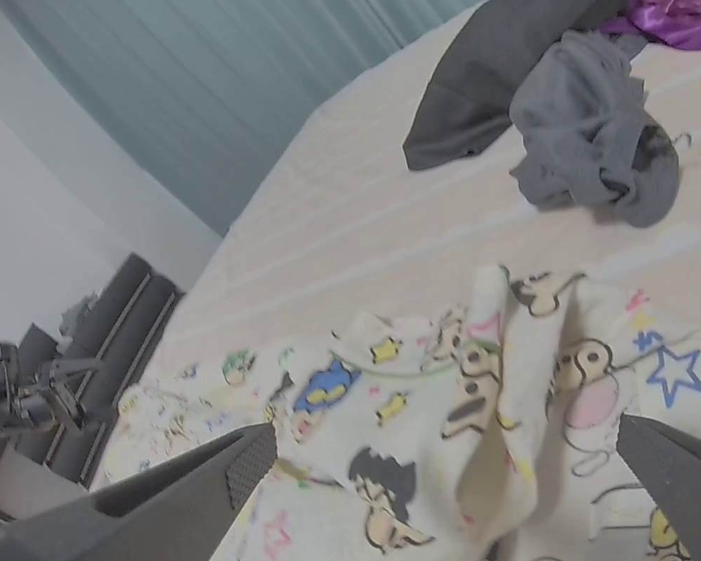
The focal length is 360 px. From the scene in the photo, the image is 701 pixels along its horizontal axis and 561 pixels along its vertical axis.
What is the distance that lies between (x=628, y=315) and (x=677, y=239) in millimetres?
64

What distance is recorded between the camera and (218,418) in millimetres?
346

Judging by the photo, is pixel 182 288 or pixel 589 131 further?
pixel 182 288

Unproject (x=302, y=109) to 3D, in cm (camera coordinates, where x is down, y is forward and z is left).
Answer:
(-80.7, 166.8, 25.5)

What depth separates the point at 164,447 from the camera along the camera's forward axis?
38.0 cm

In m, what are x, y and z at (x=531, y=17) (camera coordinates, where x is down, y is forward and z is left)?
(-0.225, 0.236, -0.144)

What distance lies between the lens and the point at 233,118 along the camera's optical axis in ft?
5.938

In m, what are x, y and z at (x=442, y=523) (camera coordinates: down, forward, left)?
(0.086, 0.114, -0.028)

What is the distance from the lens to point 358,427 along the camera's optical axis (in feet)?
0.599

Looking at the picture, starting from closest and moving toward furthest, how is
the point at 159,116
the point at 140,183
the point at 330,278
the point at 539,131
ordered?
the point at 539,131 → the point at 330,278 → the point at 159,116 → the point at 140,183

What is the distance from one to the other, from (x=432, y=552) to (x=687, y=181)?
223 millimetres

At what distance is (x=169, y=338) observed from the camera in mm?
706

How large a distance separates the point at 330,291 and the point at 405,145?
186 millimetres

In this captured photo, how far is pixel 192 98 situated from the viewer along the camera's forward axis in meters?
1.759

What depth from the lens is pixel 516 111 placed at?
231mm

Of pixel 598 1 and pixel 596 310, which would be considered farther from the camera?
pixel 598 1

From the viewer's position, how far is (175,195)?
2.328 meters

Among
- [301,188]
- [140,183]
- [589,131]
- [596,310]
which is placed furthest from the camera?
[140,183]

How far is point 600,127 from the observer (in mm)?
166

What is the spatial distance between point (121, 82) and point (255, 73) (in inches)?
33.41

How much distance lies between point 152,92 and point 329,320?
2.080 metres

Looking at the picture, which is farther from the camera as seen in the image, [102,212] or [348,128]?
[102,212]

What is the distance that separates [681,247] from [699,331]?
0.184 feet
